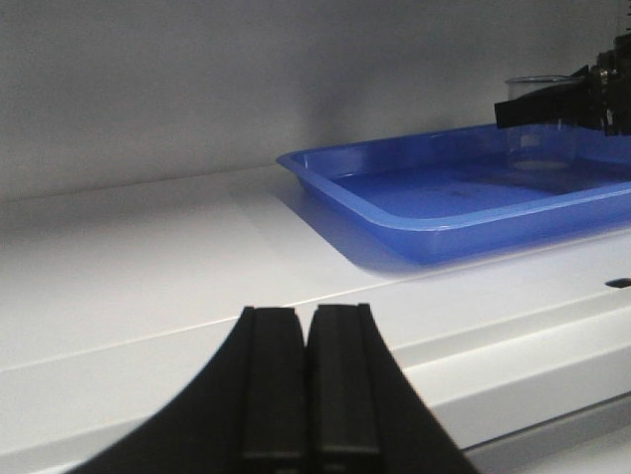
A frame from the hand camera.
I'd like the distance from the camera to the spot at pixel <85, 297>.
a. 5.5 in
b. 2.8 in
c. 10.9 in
c. 10.9 in
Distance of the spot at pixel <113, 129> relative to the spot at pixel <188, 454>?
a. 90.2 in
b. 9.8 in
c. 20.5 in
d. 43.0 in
c. 20.5 in
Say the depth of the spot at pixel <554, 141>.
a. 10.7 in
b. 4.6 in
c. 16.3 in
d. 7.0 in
c. 16.3 in
